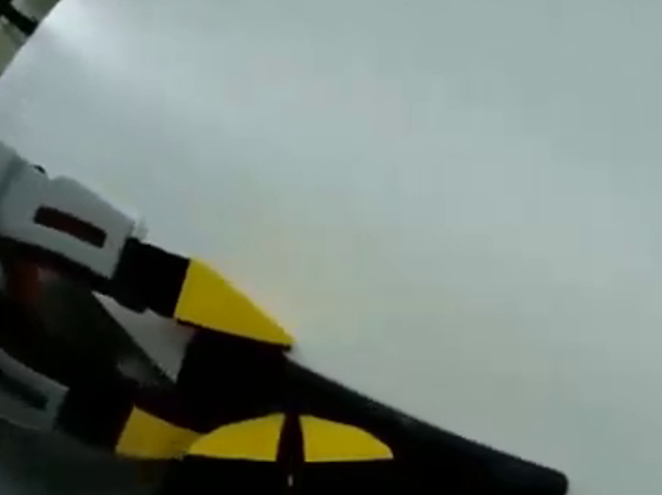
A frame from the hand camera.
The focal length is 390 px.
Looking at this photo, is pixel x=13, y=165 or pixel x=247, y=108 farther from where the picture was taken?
pixel x=247, y=108
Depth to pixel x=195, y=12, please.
around 274 millimetres
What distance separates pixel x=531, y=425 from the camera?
around 114 millimetres
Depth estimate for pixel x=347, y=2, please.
around 216 millimetres
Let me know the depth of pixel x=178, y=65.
around 250 millimetres
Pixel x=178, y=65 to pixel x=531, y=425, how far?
around 299 millimetres
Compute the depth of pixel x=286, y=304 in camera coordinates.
around 161 millimetres
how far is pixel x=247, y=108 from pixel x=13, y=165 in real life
around 137 millimetres
